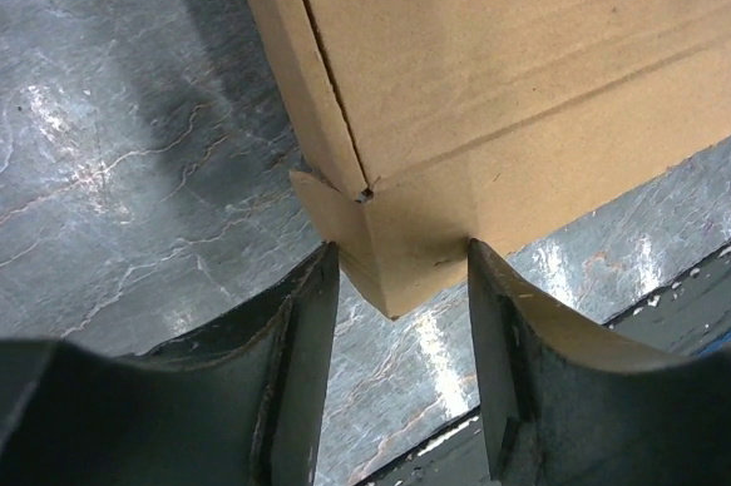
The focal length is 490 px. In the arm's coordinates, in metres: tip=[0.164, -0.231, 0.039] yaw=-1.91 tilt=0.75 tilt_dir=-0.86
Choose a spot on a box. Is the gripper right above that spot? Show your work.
Box: at (494, 60)
Where the gripper would land: (401, 257)
Error right in the picture ≈ 0.017 m
Error up in the picture ≈ 0.057 m
Picture right, in the arm's axes = (cos(yaw), sin(yaw)) = (cos(-1.91), sin(-1.91)) = (-0.333, -0.943)
Picture up, in the arm's axes = (-sin(yaw), cos(yaw)) = (0.943, -0.333)
Move = error right × picture right + error up × picture up = 0.017 × (-0.333, -0.943) + 0.057 × (0.943, -0.333) = (0.048, -0.035) m
New position = tip + move = (0.164, -0.231) + (0.048, -0.035) = (0.212, -0.266) m
Distance to move = √(0.048² + (-0.035)²) = 0.059 m
Lined up (within 0.02 m)? 0.059 ≥ 0.02, so no
